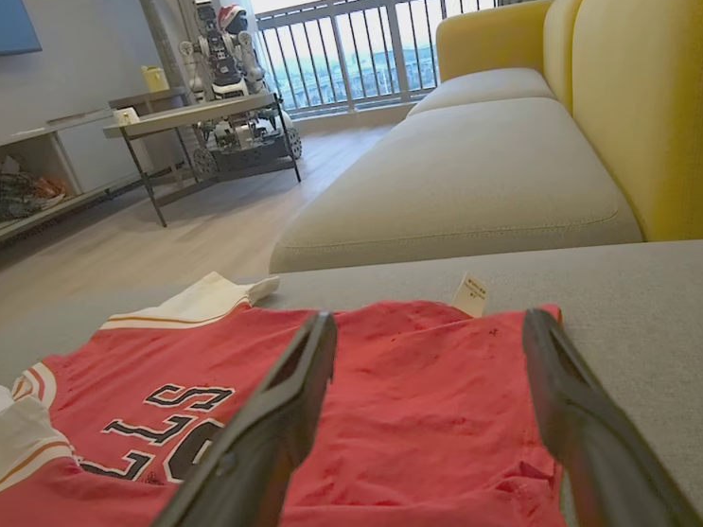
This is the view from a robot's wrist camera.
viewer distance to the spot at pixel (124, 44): 3.25 metres
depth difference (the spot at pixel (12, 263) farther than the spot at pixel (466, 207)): 1.63 metres
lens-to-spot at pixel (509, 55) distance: 2.42 metres
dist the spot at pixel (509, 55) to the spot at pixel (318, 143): 1.50 metres
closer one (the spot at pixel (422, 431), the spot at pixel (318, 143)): the spot at pixel (422, 431)
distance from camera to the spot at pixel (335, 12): 3.77 metres
